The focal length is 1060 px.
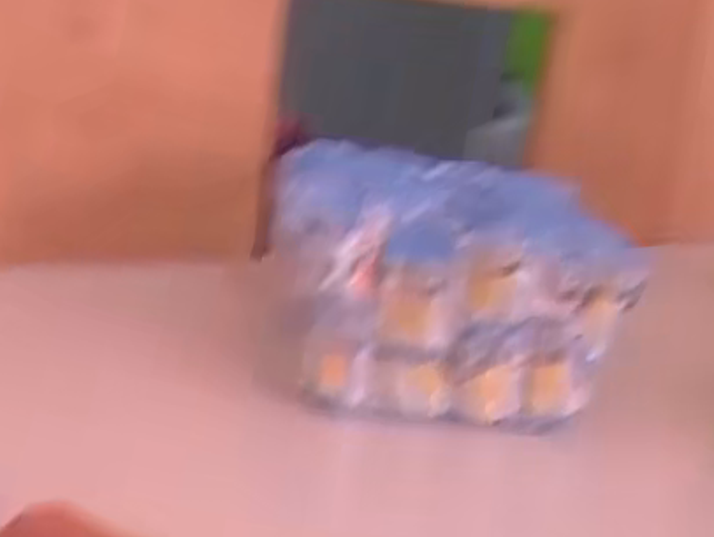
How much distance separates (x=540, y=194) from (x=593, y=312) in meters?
0.325

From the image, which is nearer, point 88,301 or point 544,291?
point 544,291

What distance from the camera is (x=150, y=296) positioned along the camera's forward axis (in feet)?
3.977

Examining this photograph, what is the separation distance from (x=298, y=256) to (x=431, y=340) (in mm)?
148

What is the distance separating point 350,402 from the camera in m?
1.015

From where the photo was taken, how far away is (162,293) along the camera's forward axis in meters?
1.236

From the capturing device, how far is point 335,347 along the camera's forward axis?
100.0 cm

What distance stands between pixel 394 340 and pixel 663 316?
723 millimetres

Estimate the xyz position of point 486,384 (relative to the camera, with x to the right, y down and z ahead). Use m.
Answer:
(0.124, 0.112, 1.017)

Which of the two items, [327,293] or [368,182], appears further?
[368,182]

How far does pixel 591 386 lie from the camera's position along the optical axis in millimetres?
1036

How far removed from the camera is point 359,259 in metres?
1.004

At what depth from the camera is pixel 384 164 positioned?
50.56 inches

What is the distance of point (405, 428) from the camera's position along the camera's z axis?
3.409 feet

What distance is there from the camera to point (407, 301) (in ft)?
3.141

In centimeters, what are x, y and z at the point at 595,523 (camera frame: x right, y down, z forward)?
(26.3, 28.2, 116.9)

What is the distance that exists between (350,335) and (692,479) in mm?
426

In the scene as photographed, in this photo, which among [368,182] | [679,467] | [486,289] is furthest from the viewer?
[368,182]

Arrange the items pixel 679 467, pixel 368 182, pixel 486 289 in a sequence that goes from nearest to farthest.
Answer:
1. pixel 486 289
2. pixel 679 467
3. pixel 368 182

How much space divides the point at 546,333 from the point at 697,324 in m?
0.655

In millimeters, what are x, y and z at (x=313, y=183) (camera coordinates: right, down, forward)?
(-53, -101, 1277)

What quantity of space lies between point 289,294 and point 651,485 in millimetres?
456

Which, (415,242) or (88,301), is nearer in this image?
(415,242)
